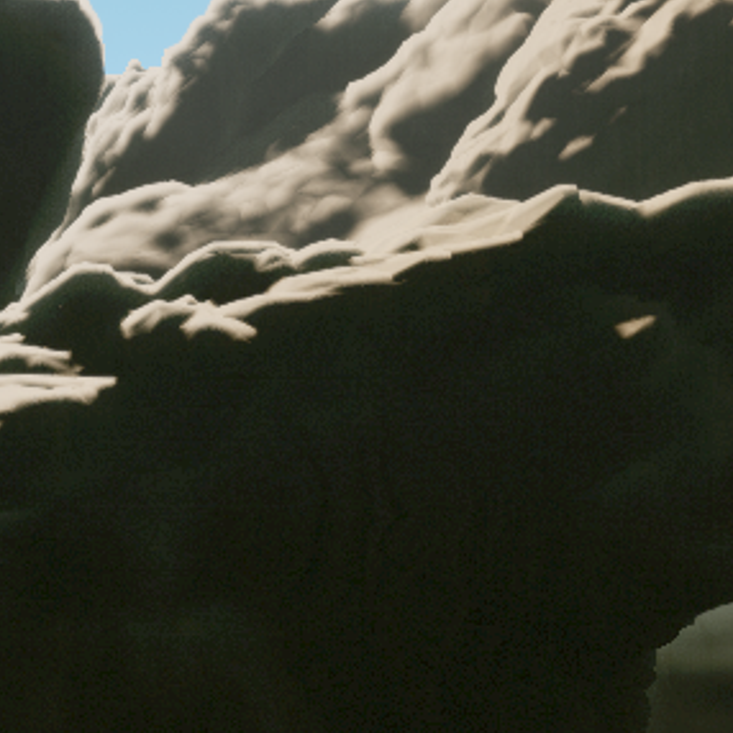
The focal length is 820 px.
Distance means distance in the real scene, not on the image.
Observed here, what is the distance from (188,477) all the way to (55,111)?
3488 cm

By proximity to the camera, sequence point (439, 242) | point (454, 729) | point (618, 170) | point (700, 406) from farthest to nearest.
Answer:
point (618, 170)
point (439, 242)
point (700, 406)
point (454, 729)

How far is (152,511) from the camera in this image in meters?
12.7

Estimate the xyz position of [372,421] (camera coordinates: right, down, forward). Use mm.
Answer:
(36, 1004, 14485)

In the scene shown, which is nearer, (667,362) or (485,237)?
(667,362)

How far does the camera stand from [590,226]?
1586 cm

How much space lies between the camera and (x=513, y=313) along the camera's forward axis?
588 inches

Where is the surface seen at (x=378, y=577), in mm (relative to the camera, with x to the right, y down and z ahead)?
(180, 3638, 13989)

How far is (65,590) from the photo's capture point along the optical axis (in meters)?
11.5

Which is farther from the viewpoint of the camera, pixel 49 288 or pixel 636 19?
pixel 636 19

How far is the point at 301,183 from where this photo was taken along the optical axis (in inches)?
3350

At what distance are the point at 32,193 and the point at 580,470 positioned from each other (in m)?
36.9

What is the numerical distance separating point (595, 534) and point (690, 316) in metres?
4.21

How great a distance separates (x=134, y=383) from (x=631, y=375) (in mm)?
7519

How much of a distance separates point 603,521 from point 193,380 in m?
7.11

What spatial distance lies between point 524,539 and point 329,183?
73350 millimetres

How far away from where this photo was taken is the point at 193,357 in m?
12.7

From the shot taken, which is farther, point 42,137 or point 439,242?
point 42,137

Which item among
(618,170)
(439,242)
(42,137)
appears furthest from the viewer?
(618,170)

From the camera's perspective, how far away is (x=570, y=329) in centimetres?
1407

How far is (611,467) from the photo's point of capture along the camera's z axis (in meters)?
13.8

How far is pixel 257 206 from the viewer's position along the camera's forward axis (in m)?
83.7

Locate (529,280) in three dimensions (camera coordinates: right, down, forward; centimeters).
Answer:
(259, -129, 1540)
